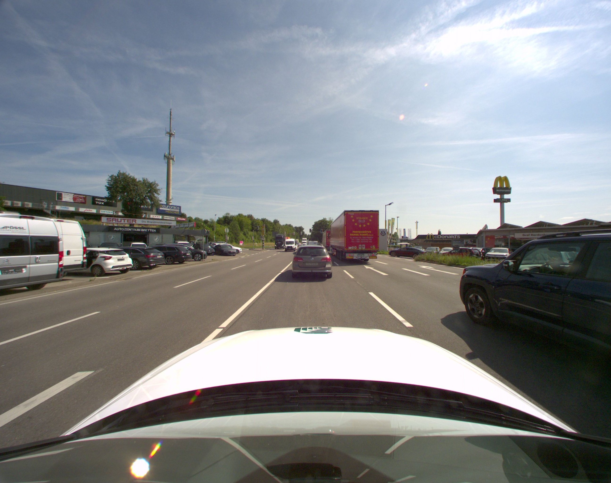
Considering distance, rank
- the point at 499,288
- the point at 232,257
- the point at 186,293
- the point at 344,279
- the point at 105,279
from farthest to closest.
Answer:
the point at 232,257 → the point at 105,279 → the point at 344,279 → the point at 186,293 → the point at 499,288

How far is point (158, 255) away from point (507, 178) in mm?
52047

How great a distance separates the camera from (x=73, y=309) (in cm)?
570

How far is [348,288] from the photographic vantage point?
25.2ft

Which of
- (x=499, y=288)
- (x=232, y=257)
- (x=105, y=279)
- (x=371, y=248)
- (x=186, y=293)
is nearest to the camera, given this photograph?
(x=499, y=288)

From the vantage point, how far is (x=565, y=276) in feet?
9.14

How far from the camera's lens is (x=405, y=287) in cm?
778

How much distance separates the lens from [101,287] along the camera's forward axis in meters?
8.67

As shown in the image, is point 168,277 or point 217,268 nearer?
point 168,277

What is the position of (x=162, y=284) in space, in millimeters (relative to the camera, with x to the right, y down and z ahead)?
(-5832, 1732, 9033)

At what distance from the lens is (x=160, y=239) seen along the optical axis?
29.8 metres

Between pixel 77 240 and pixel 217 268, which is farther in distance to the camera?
pixel 217 268

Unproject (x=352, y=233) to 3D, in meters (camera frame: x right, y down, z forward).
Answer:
(3.16, -0.51, 16.82)

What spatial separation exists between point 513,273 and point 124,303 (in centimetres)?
872

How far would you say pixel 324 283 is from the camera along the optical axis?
28.2ft

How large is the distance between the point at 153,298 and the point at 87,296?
7.74ft

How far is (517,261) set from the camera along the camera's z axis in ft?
10.8

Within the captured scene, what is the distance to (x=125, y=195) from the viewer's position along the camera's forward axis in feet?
154

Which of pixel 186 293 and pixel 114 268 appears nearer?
pixel 186 293

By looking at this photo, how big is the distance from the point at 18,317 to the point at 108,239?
89.0ft

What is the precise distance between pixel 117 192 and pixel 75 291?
50.6m

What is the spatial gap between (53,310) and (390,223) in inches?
2671

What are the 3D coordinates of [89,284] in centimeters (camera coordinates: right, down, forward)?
(-904, 179, 939)
